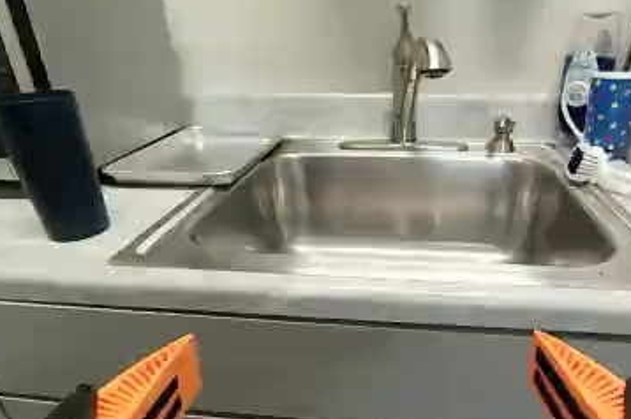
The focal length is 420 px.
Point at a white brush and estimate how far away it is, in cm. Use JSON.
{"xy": [587, 164], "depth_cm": 63.8}
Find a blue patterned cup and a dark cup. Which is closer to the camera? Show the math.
Blue patterned cup: at (616, 102), depth ~ 70.8 cm
Dark cup: at (39, 124), depth ~ 44.9 cm
Comparison: 44.9 < 70.8
Closer: dark cup
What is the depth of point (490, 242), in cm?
84.6
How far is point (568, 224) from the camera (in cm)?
62.4
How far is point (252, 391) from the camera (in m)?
0.501
